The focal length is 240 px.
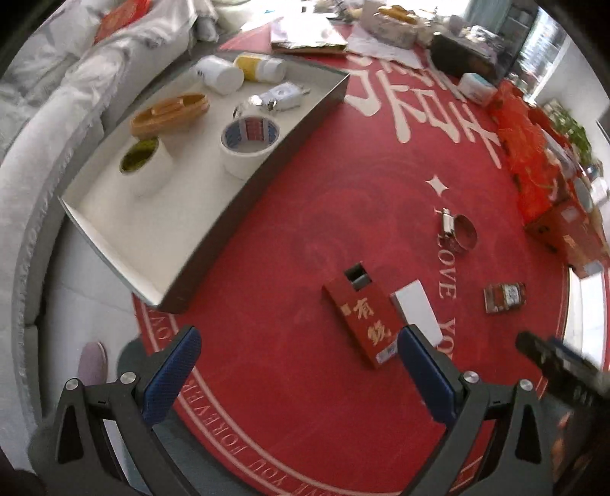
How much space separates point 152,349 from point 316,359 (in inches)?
4.72

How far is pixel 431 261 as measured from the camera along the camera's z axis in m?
0.167

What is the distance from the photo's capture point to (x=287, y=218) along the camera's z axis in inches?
6.80

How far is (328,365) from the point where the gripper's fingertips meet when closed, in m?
0.041

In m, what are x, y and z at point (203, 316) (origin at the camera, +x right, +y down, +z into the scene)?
(-0.066, 0.038, 0.150)

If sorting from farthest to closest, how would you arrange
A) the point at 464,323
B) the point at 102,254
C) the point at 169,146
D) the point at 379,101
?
the point at 379,101, the point at 169,146, the point at 464,323, the point at 102,254

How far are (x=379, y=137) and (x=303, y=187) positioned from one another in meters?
0.106

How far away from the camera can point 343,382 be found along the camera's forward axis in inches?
5.50

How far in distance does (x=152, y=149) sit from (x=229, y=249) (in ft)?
0.397

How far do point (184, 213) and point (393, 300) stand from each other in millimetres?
171

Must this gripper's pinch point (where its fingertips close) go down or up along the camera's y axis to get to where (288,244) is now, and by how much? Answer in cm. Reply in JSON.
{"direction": "up", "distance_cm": 4.6}

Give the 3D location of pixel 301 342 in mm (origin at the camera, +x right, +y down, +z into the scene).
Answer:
(1, 53, 147)

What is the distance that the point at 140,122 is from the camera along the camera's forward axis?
158 mm

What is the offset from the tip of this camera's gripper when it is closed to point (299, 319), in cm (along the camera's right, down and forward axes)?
(0.0, 0.4, 2.1)

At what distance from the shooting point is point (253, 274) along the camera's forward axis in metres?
0.159

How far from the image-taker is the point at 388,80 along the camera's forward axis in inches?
9.88

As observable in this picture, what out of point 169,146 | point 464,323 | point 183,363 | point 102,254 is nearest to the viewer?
point 183,363

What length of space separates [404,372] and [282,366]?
87 millimetres

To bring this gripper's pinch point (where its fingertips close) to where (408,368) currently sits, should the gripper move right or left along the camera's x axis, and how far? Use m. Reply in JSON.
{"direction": "right", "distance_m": 0.051}

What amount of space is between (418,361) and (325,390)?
7.6 centimetres

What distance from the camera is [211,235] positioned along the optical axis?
0.441ft

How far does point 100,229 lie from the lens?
0.536 feet

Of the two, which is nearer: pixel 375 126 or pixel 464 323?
pixel 464 323

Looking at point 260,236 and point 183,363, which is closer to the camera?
point 183,363

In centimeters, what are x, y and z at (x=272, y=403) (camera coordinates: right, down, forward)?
(-1.8, 9.5, 13.4)

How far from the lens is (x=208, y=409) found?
13.0cm
